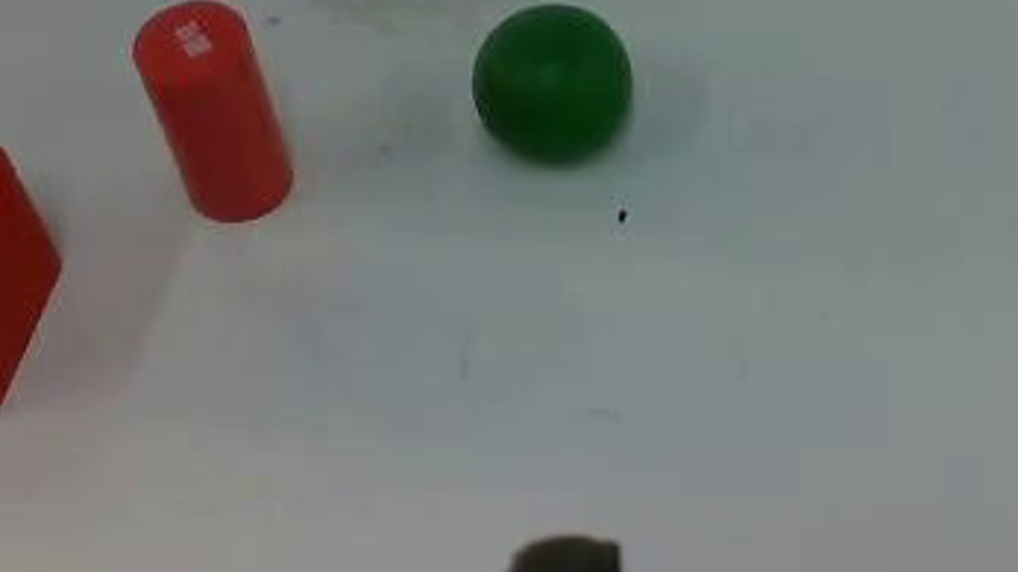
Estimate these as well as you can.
Determine whether the red cylinder near 192,51 is wider than 50 millimetres. Answer yes or no.
no
open gripper how much for the ball near 550,86? Roughly is fine.
44 millimetres
How far does the ball near 550,86 lie from the point of view of this shot? Roughly is fine.
486 millimetres
